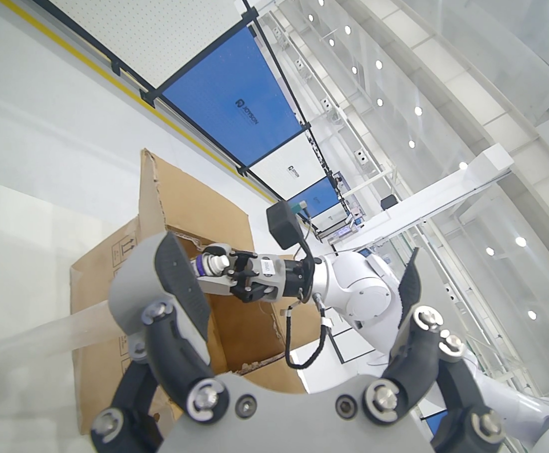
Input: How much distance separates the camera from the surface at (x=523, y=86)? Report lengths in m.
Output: 3.809m.
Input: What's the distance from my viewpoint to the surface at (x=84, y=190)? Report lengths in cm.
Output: 118.1cm.
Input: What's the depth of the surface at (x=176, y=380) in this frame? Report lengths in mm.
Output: 64mm.
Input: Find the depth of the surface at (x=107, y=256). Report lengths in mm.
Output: 323mm.
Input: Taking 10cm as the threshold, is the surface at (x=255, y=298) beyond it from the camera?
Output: Yes.
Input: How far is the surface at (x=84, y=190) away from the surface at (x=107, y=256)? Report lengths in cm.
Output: 111.6cm.
